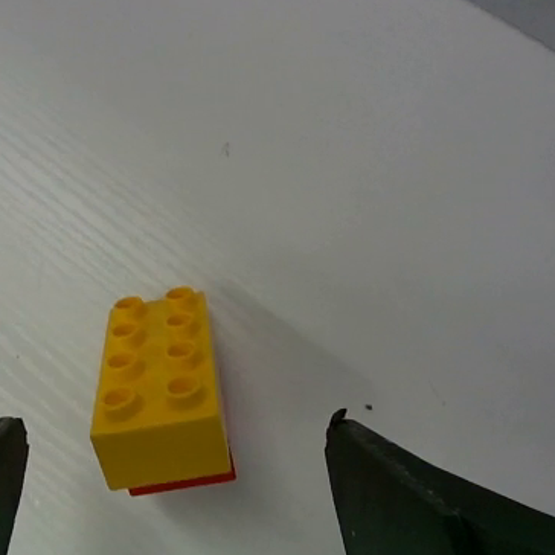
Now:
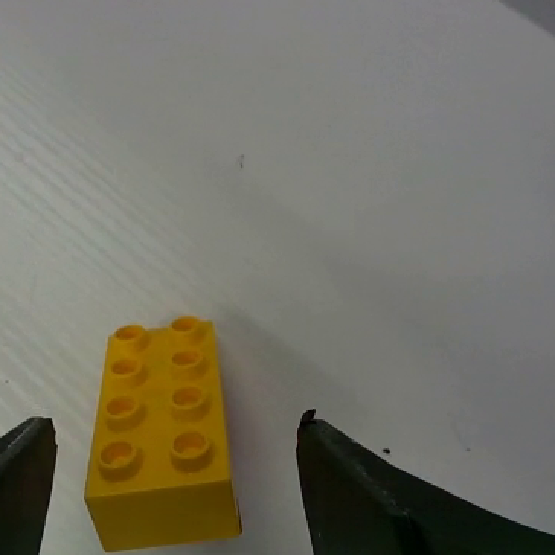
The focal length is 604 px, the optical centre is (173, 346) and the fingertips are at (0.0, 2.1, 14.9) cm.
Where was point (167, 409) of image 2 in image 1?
[162, 361]
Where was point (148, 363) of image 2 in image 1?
[146, 328]
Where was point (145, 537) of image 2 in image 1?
[144, 471]
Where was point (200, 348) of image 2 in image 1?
[192, 312]
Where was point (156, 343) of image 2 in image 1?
[153, 312]
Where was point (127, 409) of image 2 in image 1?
[126, 363]
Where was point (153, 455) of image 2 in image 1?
[150, 399]
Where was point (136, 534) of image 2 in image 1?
[136, 468]
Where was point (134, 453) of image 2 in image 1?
[133, 397]
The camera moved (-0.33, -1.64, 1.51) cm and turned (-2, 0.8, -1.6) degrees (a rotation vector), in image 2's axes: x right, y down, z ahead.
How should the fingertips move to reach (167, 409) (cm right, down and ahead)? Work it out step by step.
Same point in image 1: (162, 361)
Lens distortion: small
With the camera's turn undone = (162, 361) rotated by (2, -0.8, 1.6) degrees = (153, 339)
Parallax in y = 339 - 409 = -70 px
Pixels from centre = 339 - 346 = -7 px
Depth = (focal length * move down - pixels from centre * move ahead) / parallax = (604 * (-1.64) - (-7) * 1.51) / (-70) = (-990.56 - (-10.57)) / (-70) = -979.99 / (-70) = 14.0 cm
Right of the camera = (x - centre x) * depth / focal length = (167 - 173) * 14.0 / 604 = -0.1 cm
Down from the camera = (y - centre y) * depth / focal length = (409 - 346) * 14.0 / 604 = 1.5 cm
Offset = (right, down, depth) - fingertips = (-0.1, 1.5, 14.0) - (0.0, 2.1, 14.9) = (-0.1, -0.6, -0.9) cm
Between the fingers? maybe
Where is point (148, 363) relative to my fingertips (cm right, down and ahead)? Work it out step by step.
Same point in image 1: (146, 328)
Lens distortion: small
With the camera's turn undone = (146, 328) rotated by (2, -0.8, 1.6) degrees = (138, 306)
Parallax in y = 306 - 363 = -57 px
Pixels from centre = 306 - 346 = -40 px
Depth = (focal length * move down - pixels from centre * move ahead) / parallax = (604 * (-1.64) - (-40) * 1.51) / (-57) = (-990.56 - (-60.4)) / (-57) = -930.16 / (-57) = 16.3 cm
Right of the camera = (x - centre x) * depth / focal length = (148 - 173) * 16.3 / 604 = -0.7 cm
Down from the camera = (y - centre y) * depth / focal length = (363 - 346) * 16.3 / 604 = 0.5 cm
Offset = (right, down, depth) - fingertips = (-0.7, 0.5, 16.3) - (0.0, 2.1, 14.9) = (-0.7, -1.6, 1.4) cm
Between the fingers? no
